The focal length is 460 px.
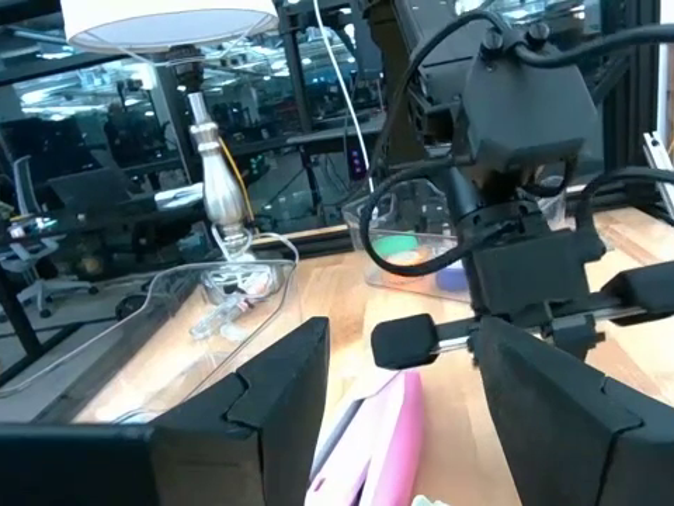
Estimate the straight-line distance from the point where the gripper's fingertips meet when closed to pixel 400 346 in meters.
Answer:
0.170

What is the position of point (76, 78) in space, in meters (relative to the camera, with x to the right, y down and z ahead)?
(-1.928, -1.297, 3.462)

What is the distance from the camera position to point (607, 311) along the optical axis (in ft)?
0.867

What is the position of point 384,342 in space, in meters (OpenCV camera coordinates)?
(0.029, 0.055, 0.278)

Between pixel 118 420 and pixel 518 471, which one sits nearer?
pixel 518 471

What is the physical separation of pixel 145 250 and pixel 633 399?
3.551 m

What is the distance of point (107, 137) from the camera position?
11.666 feet

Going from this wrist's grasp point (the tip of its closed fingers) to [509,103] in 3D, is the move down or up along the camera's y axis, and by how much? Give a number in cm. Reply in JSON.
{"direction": "up", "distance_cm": 9.7}

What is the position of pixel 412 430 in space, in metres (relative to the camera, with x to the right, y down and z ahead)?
(0.052, 0.122, 0.309)

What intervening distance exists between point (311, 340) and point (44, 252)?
4032mm

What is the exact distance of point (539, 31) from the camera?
0.233 meters

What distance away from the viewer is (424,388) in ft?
1.273

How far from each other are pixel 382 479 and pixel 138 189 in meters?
2.421

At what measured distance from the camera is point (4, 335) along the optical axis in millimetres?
3136

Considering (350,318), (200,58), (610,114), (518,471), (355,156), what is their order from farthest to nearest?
1. (355,156)
2. (610,114)
3. (200,58)
4. (350,318)
5. (518,471)

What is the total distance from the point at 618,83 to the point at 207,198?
0.625m

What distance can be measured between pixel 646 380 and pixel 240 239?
0.524 m

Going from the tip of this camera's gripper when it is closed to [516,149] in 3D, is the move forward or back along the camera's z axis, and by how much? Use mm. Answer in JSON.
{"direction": "forward", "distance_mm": 114}

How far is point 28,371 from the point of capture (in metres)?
2.586

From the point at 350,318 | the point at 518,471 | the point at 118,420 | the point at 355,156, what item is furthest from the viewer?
the point at 355,156

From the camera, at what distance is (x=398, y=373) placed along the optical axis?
349mm

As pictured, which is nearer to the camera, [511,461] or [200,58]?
[511,461]

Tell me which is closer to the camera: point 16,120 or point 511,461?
point 511,461

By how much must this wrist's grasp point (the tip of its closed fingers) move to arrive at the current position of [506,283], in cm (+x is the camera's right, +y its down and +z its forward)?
(8.2, -0.3, 14.8)

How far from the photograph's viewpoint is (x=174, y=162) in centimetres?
359.5

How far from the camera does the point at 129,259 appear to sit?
3531 millimetres

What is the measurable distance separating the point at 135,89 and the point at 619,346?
12.390 ft
